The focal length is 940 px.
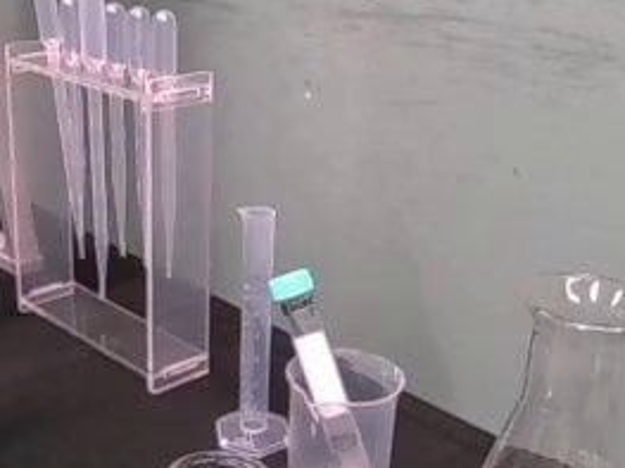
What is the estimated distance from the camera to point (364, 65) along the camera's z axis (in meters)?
0.931

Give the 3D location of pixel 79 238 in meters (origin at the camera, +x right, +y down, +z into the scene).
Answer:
(-0.175, 0.004, 0.685)

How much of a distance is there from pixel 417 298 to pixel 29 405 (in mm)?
485

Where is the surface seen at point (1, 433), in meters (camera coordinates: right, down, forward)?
(-0.179, 0.115, 0.518)

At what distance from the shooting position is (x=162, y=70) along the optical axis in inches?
21.22

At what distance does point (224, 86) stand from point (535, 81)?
408mm

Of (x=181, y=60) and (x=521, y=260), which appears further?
(x=181, y=60)

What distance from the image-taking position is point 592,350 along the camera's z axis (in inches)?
13.40

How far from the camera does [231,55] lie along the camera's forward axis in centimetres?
107.0

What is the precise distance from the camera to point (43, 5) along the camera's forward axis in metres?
0.598

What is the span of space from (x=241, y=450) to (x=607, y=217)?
401mm

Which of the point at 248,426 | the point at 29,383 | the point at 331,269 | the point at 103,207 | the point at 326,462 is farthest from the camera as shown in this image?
the point at 331,269

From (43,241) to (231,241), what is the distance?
47.5 cm

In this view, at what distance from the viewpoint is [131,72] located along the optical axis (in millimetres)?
554

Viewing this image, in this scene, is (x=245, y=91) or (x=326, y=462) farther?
(x=245, y=91)

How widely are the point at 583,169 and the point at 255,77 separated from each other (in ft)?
1.317

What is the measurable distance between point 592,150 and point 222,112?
0.467m

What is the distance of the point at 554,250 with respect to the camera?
0.825m

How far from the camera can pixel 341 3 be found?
936 millimetres

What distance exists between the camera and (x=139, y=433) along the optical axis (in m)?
0.529

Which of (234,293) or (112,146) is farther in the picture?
(234,293)

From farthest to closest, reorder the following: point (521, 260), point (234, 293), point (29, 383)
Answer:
point (234, 293)
point (521, 260)
point (29, 383)

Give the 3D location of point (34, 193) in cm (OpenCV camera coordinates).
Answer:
(-20.1, -2.9, 65.6)
